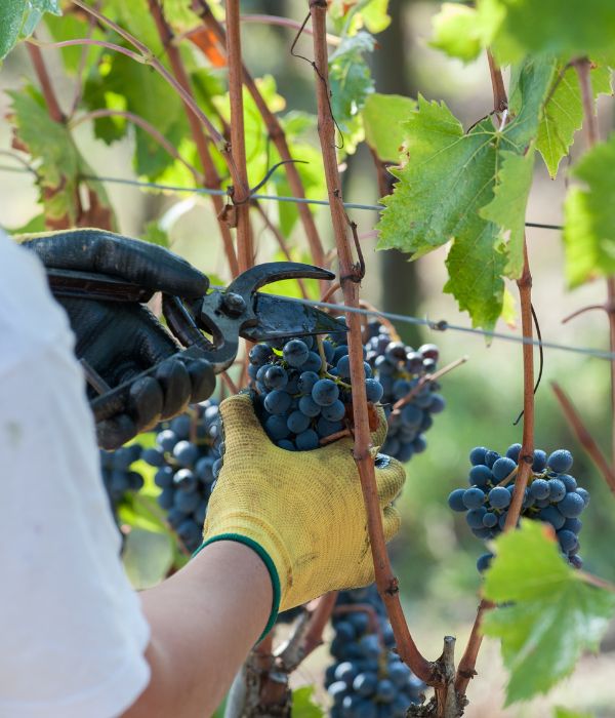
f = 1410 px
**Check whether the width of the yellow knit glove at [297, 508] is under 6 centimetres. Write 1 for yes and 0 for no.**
0

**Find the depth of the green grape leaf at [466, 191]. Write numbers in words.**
seventy-nine centimetres

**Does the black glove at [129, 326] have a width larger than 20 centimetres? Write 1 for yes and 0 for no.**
0

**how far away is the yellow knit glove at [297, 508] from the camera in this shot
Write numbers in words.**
seventy-nine centimetres

